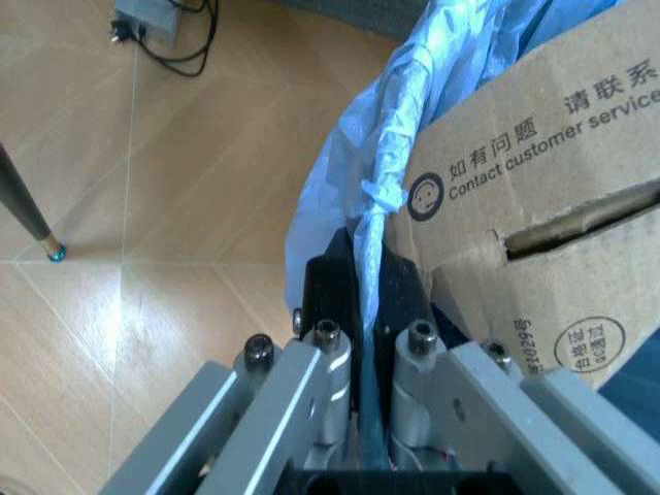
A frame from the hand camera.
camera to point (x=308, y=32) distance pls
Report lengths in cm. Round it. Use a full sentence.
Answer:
Relative to the camera, point (x=308, y=32) sits at a depth of 102 cm.
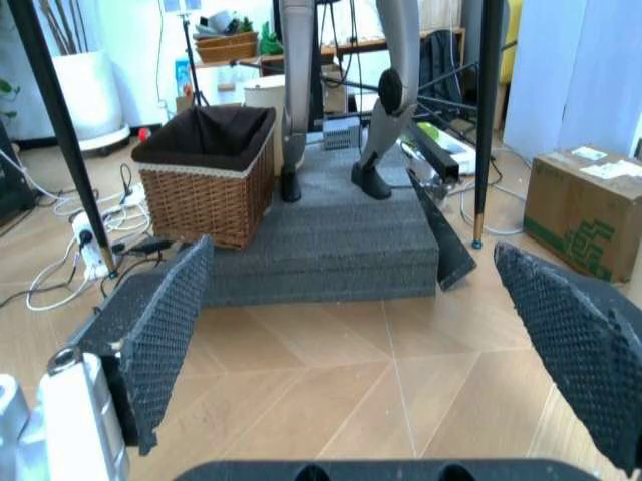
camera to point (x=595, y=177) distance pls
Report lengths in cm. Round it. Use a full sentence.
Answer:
Relative to the camera, point (x=595, y=177) sits at a depth of 87 cm.
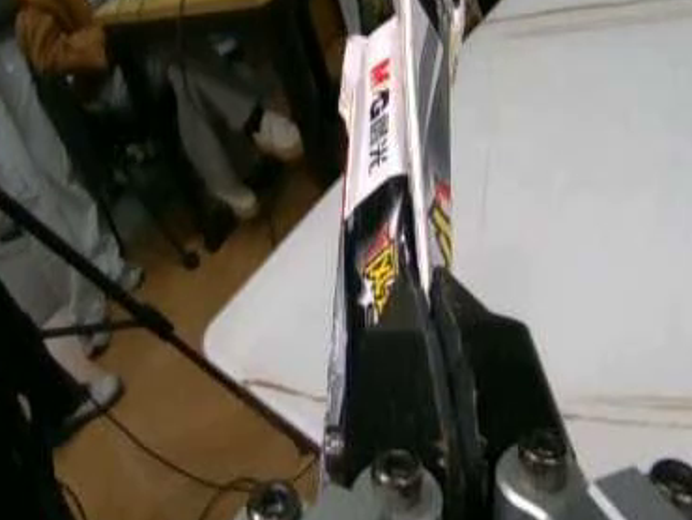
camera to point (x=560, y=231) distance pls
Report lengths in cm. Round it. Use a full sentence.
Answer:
Relative to the camera, point (x=560, y=231) sits at a depth of 39 cm.
